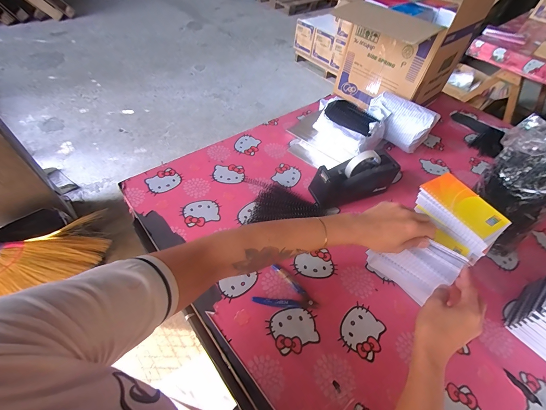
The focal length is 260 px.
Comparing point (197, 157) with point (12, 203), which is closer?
point (197, 157)

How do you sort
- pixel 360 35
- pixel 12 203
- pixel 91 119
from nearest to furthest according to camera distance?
pixel 360 35 → pixel 12 203 → pixel 91 119

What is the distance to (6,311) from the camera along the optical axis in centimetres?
19.4

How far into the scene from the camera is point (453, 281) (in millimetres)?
427

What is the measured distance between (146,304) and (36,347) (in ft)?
0.287

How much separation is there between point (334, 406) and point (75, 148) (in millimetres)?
2453

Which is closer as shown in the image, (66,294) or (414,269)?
(66,294)

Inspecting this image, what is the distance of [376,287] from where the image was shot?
1.726 ft

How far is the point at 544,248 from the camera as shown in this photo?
2.062 feet

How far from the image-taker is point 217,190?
25.71 inches

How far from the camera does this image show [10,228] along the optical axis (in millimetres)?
1173

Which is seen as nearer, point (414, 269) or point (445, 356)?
point (445, 356)

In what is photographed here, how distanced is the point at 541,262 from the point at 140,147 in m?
2.343

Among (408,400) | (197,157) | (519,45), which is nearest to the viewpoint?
(408,400)

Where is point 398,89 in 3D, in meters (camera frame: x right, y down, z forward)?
(0.398, -0.365, 0.821)

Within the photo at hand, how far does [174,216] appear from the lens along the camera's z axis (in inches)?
23.11

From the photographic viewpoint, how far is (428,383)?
317mm

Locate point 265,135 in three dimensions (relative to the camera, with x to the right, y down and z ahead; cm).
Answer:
(-2.4, -21.4, 80.6)

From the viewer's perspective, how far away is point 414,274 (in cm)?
47.5

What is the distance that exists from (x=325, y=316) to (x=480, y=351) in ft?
0.932

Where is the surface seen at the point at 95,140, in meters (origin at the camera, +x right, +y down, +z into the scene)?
(-1.408, -0.513, 2.056)

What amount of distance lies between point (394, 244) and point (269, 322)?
0.828 ft

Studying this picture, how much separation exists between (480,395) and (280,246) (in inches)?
16.47
